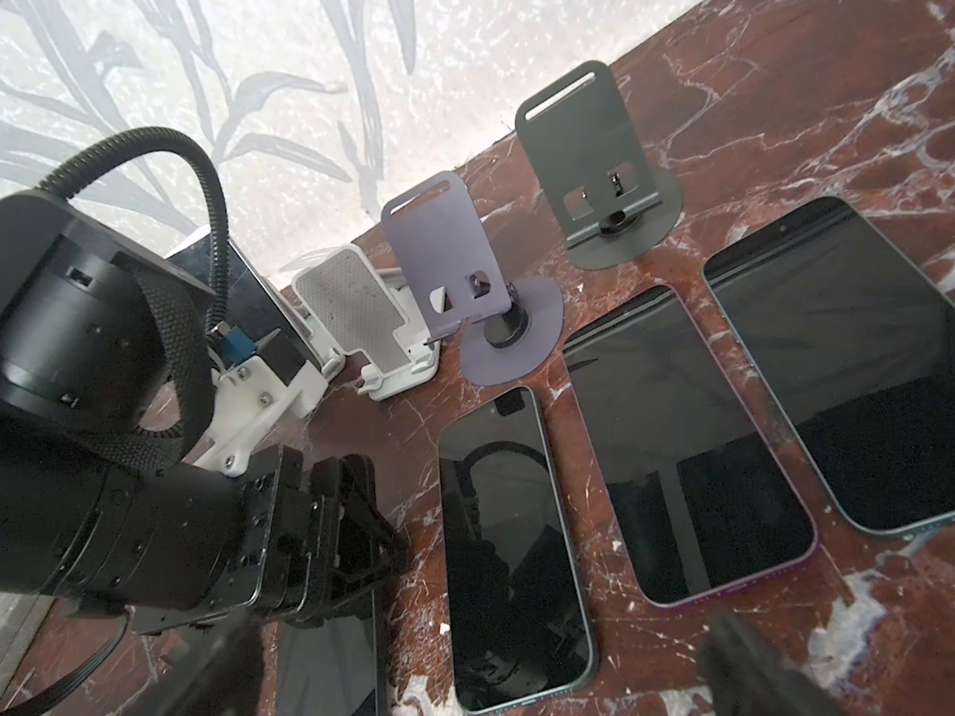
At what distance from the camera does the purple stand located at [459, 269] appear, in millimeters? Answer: 296 millimeters.
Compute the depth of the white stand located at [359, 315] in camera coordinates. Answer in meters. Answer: 0.361 meters.
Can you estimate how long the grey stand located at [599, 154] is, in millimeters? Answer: 112 millimeters.
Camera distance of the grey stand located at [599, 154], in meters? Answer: 0.288 meters.
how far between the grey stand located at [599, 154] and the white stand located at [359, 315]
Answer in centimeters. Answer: 18.9 centimeters.
